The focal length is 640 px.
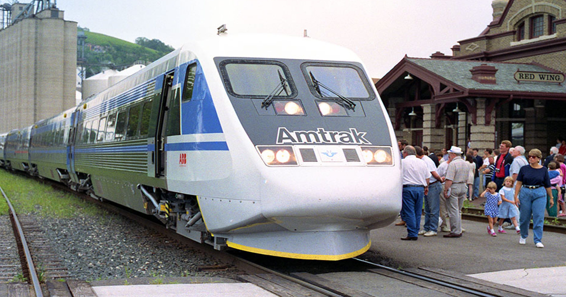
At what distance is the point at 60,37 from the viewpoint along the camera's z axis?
70.2 meters

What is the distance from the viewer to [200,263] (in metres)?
8.56

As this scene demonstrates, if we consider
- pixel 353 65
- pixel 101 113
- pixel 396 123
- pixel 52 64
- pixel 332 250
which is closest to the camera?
pixel 332 250

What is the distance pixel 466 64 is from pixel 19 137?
2250cm

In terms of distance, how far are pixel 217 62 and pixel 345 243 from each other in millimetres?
2726

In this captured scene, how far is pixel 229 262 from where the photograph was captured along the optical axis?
843 centimetres

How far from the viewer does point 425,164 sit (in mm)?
10622

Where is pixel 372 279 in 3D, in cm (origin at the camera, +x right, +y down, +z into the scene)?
(100, 147, 718)

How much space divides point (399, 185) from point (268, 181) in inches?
65.3

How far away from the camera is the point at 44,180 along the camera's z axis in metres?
28.6

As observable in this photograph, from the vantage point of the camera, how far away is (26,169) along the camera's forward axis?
104 feet

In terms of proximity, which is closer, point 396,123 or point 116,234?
point 116,234

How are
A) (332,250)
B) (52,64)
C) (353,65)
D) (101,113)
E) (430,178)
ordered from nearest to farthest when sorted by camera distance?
1. (332,250)
2. (353,65)
3. (430,178)
4. (101,113)
5. (52,64)

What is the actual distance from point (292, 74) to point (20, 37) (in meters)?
70.7

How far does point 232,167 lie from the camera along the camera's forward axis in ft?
23.7

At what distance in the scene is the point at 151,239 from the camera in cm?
1077

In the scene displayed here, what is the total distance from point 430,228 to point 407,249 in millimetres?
1906

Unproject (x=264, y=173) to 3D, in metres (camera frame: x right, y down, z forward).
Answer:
(-0.20, 0.27, 6.91)

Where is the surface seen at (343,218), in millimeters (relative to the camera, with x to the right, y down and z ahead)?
(686, 794, 7226)

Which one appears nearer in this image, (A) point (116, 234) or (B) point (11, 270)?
(B) point (11, 270)

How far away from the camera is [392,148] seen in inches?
304

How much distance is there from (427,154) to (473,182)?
13.7ft

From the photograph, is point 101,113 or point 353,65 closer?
point 353,65
